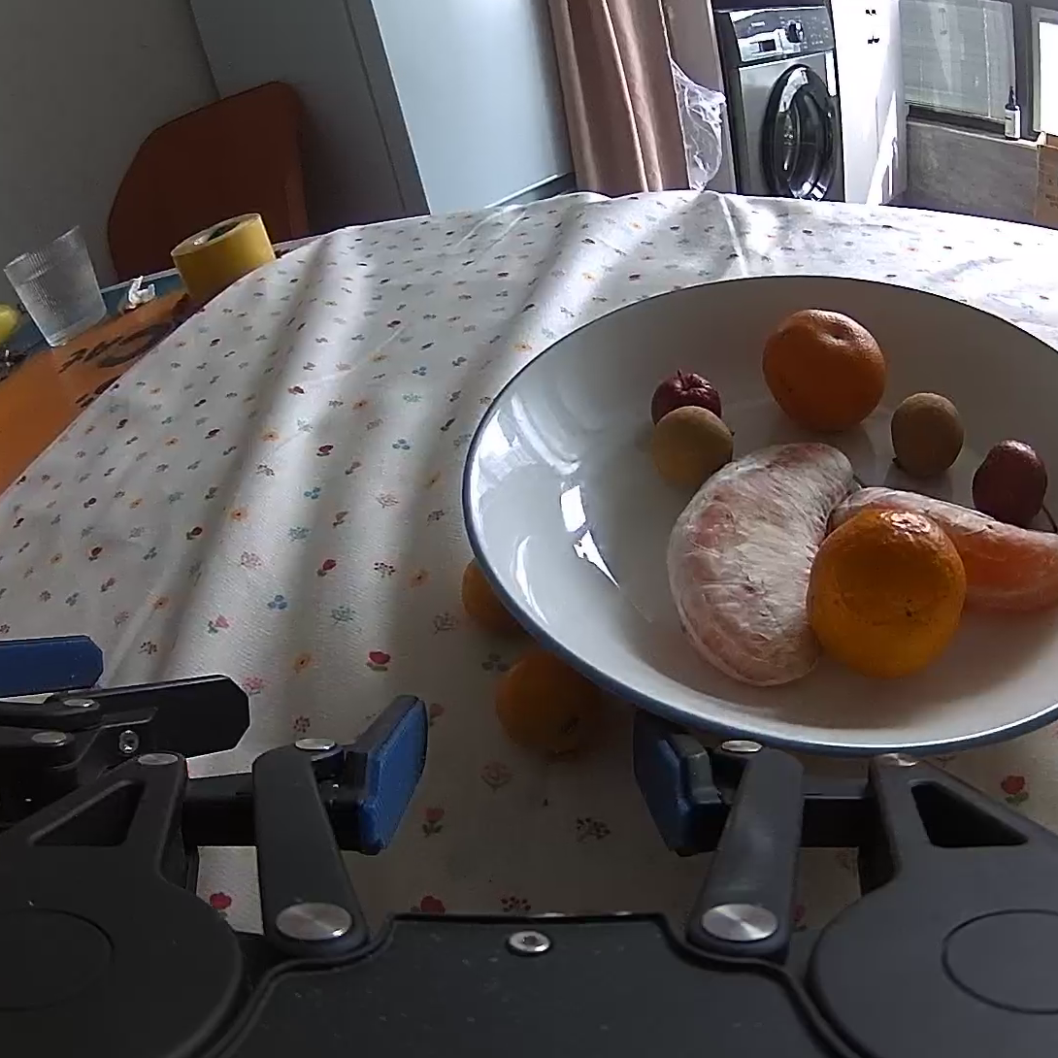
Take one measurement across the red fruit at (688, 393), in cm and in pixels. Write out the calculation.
Real size ≈ 2.2 cm
Edge pixels: (652, 398), (715, 391)
Size in the image = sqrt((715 - 652)^2 + (398 - 391)^2) = 63 px
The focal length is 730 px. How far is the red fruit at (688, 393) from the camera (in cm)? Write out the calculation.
Depth = focal length * real size / size in the image = 730 * 2.2 / 63 = 25.5 cm
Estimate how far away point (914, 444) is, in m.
0.208
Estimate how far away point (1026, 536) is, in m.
0.157
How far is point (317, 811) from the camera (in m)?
0.076
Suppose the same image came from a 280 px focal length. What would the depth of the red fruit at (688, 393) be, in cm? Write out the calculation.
Depth = focal length * real size / size in the image = 280 * 2.2 / 63 = 9.8 cm
